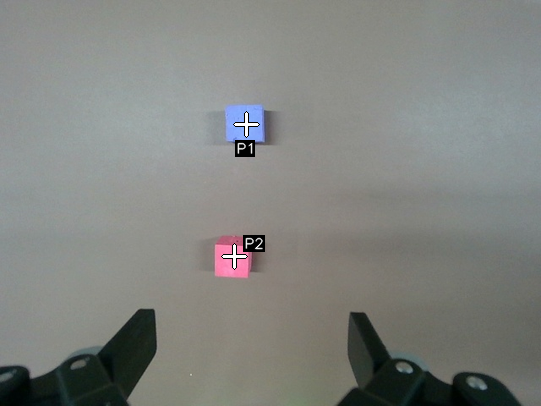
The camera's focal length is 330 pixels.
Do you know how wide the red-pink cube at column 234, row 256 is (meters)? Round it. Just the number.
0.07
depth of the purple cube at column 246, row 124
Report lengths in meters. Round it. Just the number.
0.54
